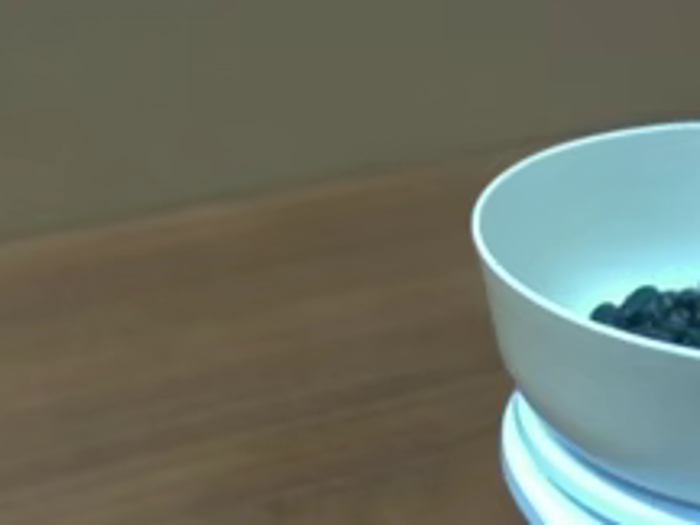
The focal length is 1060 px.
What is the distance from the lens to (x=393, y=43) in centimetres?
62.5

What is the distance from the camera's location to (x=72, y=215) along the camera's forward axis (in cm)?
61.2

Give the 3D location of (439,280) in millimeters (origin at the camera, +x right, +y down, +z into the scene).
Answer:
(42, 10, 525)

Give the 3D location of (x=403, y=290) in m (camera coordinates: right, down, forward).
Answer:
(0.024, 0.014, 0.517)

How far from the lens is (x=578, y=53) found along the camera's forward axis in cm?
66.3

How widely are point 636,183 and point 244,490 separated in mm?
186

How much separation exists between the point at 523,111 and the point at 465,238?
139 mm

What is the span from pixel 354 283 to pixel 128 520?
0.633 ft

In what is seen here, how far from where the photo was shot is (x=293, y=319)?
19.58 inches

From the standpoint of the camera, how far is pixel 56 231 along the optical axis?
0.609 m

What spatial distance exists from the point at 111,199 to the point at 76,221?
0.99 inches

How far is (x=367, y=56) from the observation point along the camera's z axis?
624mm

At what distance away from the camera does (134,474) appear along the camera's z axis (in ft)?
1.305

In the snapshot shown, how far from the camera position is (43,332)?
50.2cm

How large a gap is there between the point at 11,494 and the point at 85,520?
37 millimetres

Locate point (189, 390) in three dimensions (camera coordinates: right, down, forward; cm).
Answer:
(-7.0, 5.6, 44.8)

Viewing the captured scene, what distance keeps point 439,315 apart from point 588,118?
24.8 centimetres

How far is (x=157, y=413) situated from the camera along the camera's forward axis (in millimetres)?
434
